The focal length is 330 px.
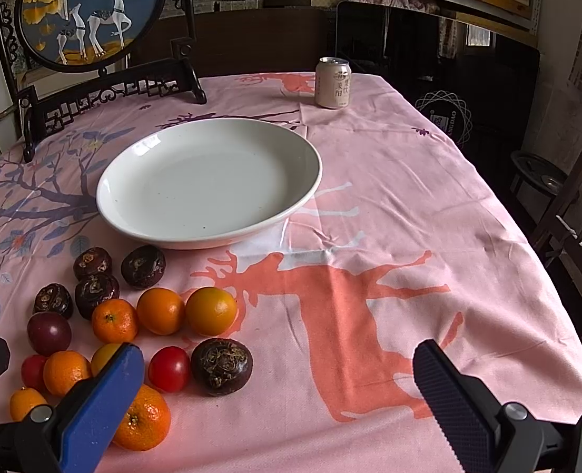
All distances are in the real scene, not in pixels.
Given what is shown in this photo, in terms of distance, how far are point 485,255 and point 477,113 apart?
4.046ft

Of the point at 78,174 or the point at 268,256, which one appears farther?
the point at 78,174

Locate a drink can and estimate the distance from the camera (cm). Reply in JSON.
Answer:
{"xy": [333, 82], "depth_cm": 52.6}

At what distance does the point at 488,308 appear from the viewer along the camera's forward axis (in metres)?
0.236

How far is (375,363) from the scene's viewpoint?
8.53 inches

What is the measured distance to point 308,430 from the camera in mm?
180

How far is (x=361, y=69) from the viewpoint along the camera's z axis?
1130mm

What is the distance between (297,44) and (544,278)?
1187mm

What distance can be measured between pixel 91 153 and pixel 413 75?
1.182m

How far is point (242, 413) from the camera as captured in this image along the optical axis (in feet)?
0.619

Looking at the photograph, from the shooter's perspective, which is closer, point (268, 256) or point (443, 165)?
point (268, 256)

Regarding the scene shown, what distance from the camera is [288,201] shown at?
334 millimetres

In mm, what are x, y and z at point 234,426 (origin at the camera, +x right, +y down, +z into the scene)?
(-36, 123, 181)

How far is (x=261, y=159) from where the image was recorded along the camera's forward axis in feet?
1.326

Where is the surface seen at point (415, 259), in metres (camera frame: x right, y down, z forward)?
(0.117, 0.021, 0.289)

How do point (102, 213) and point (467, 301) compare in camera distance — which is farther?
point (102, 213)

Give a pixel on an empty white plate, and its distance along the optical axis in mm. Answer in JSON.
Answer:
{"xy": [208, 182], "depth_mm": 367}

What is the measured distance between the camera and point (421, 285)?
260mm

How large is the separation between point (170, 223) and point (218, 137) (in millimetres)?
174
